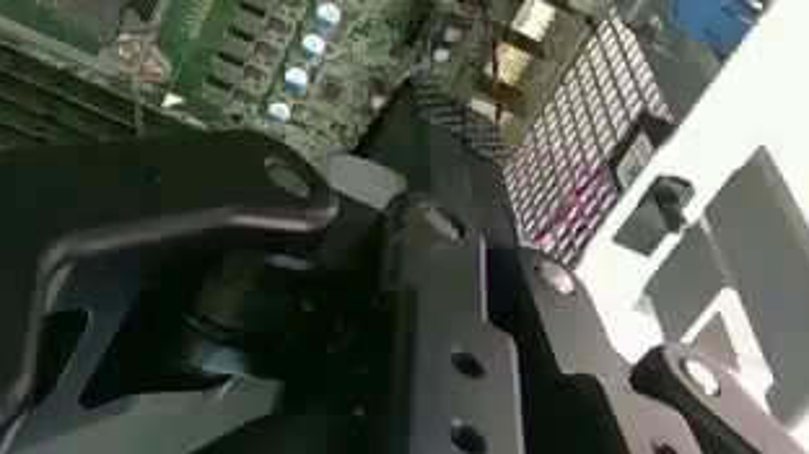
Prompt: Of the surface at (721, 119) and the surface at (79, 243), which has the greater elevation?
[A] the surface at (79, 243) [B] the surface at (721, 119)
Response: [A] the surface at (79, 243)

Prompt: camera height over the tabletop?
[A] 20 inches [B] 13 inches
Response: [B] 13 inches

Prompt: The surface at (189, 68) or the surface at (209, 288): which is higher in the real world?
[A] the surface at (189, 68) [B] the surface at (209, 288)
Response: [B] the surface at (209, 288)

